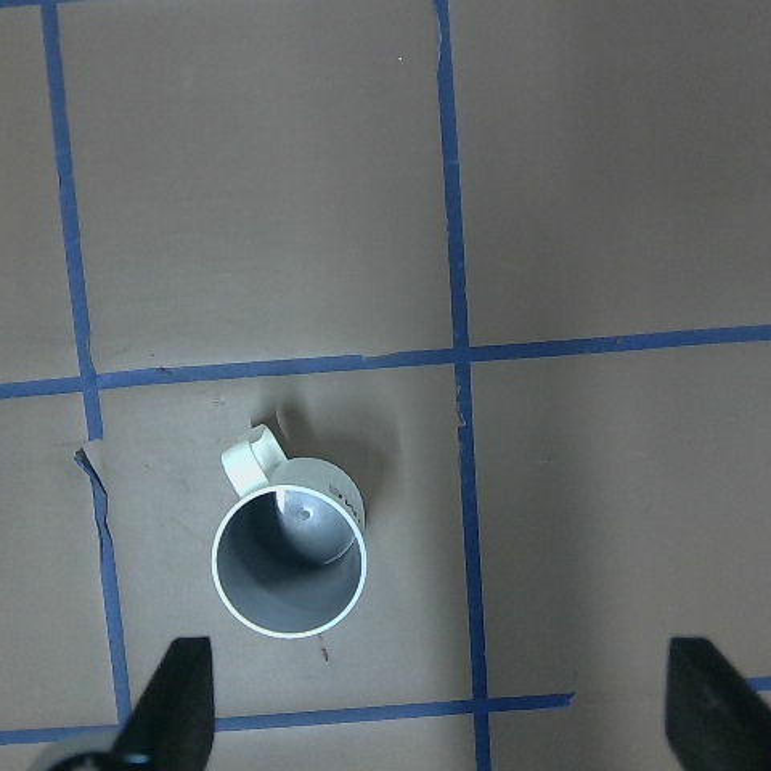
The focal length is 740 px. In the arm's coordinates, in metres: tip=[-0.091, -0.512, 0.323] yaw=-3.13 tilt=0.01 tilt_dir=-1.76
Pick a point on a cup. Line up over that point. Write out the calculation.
Cup: at (288, 550)
Spot straight below the gripper: (395, 429)
Gap right in the picture ~ -0.072 m
Gap up in the picture ~ -0.077 m
Picture right, in the arm's axes = (cos(yaw), sin(yaw)) = (cos(-3.13), sin(-3.13)) = (-1.000, -0.012)
Picture up, in the arm's axes = (-sin(yaw), cos(yaw)) = (0.012, -1.000)
Move = gap right * picture right + gap up * picture up = -0.072 * (-1.000, -0.012) + (-0.077) * (0.012, -1.000) = (0.071, 0.078) m
New position = tip + move = (-0.091, -0.512) + (0.071, 0.078) = (-0.020, -0.434) m
Length of the move = sqrt(0.071**2 + 0.078**2) = 0.105 m
Lined up to begin with (within 0.02 m)? 0.105 >= 0.02, so no
